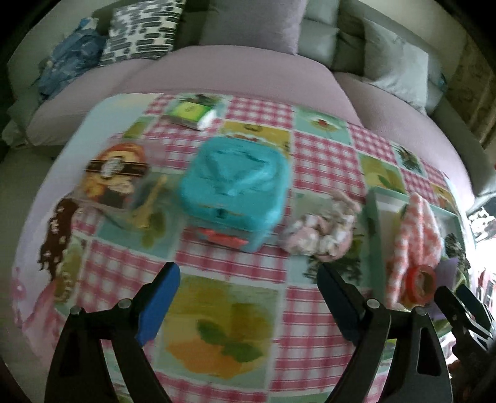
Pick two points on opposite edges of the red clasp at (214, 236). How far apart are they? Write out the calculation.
Physical size ≈ 4.4 cm
Edge pixels: (198, 231), (243, 245)
Size in pixels = √((243 - 198)² + (245 - 231)²) = 47 px
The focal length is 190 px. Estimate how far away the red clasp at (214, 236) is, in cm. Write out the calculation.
Distance = focal length × physical size / size in pixels = 190 × 4.4 / 47 = 17.8 cm
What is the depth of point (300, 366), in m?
0.147
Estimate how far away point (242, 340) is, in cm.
16.0
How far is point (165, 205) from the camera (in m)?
0.222
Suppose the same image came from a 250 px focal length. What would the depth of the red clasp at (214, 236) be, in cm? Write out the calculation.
Distance = focal length × physical size / size in pixels = 250 × 4.4 / 47 = 23.4 cm
